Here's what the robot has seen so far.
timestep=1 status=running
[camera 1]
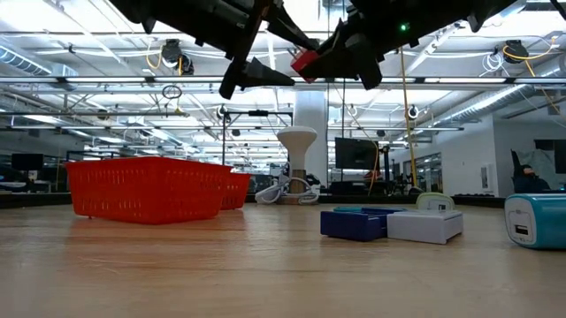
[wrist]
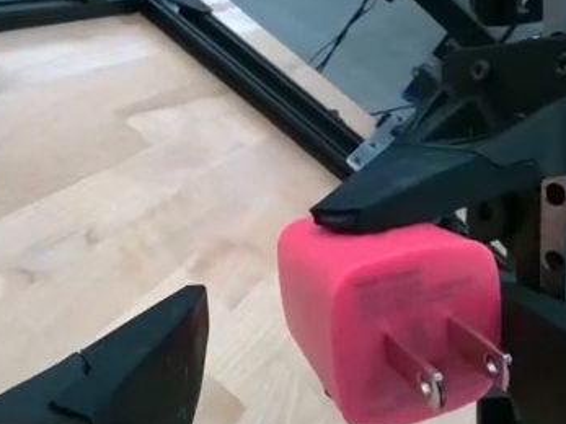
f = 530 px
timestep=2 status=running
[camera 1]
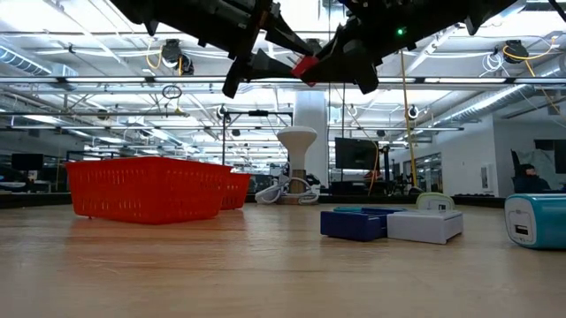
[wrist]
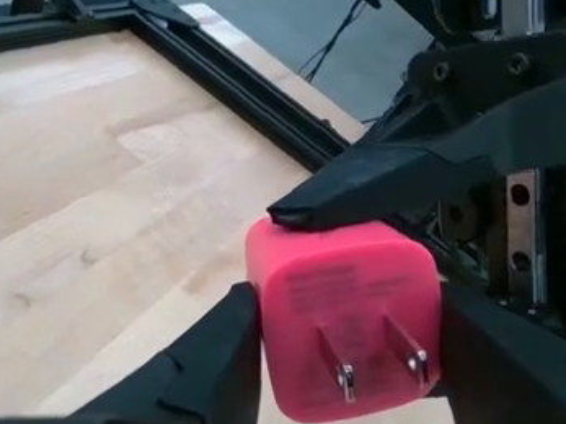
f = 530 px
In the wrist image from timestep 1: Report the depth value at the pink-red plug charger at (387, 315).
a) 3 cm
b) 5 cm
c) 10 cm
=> c
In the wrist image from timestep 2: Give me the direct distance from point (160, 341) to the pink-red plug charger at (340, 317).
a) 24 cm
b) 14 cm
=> a
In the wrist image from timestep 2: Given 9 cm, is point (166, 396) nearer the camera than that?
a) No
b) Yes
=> b
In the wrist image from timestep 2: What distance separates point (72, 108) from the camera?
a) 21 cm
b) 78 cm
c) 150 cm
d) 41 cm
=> d
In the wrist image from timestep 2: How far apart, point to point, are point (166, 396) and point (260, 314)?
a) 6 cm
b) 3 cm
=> b
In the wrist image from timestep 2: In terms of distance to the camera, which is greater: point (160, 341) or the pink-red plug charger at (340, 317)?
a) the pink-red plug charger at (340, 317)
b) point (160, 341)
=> b
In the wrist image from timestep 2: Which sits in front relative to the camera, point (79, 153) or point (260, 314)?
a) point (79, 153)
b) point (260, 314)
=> b
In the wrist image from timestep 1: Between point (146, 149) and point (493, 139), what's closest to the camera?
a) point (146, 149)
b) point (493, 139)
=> b
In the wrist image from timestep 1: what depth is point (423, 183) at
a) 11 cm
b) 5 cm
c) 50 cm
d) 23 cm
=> a
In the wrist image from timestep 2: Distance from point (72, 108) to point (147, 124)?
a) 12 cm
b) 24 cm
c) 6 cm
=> c
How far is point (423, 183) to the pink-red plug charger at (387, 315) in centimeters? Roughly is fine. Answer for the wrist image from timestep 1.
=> 3 cm
